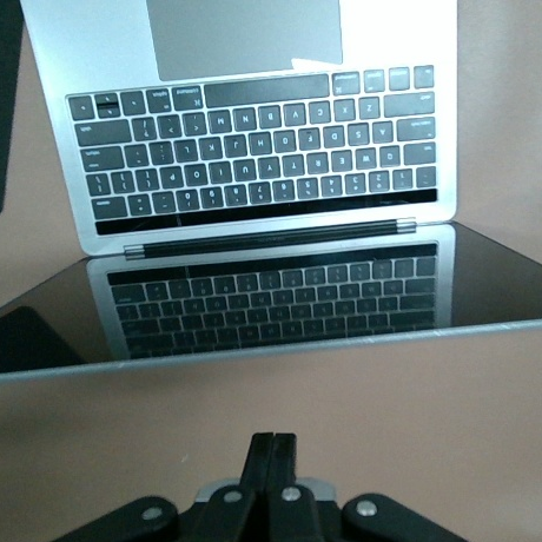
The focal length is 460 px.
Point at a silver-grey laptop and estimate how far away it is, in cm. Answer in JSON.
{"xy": [222, 124], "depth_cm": 34.0}
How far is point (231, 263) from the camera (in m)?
0.322
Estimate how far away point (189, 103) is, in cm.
33.5
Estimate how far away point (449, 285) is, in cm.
24.1
